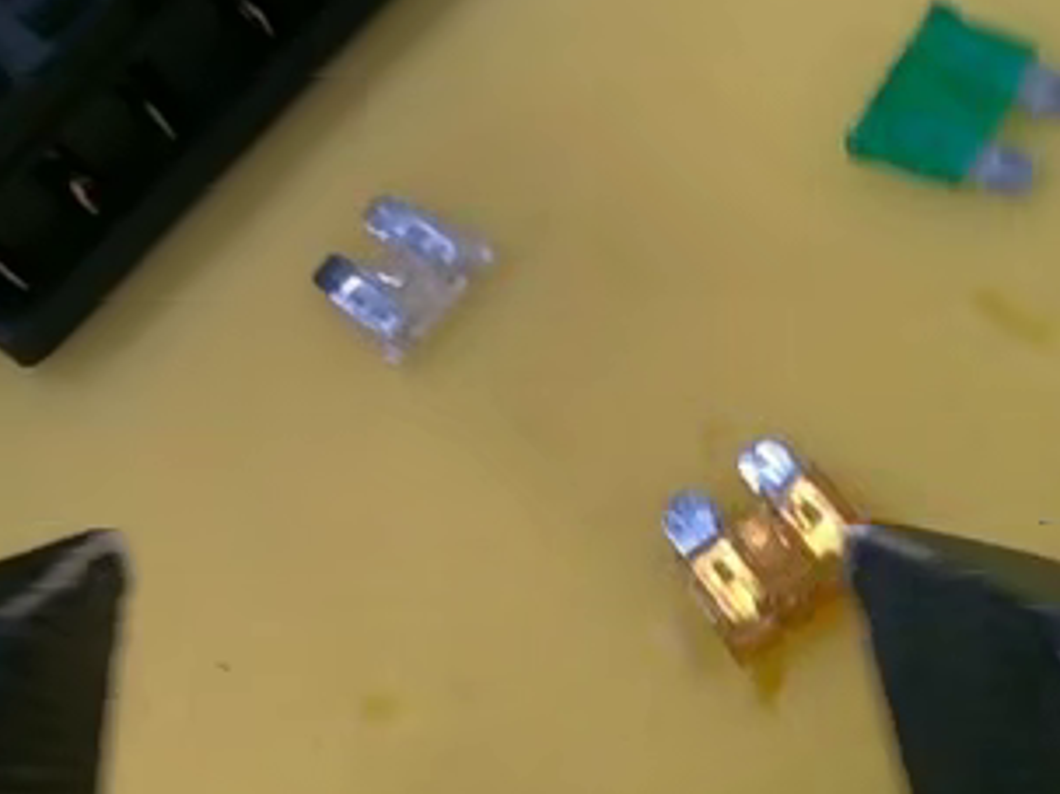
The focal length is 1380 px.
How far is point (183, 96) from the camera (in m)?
0.182
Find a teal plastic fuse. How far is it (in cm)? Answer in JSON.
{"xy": [963, 75], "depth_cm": 14.3}
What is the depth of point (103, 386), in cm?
18.6
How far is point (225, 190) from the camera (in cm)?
19.1
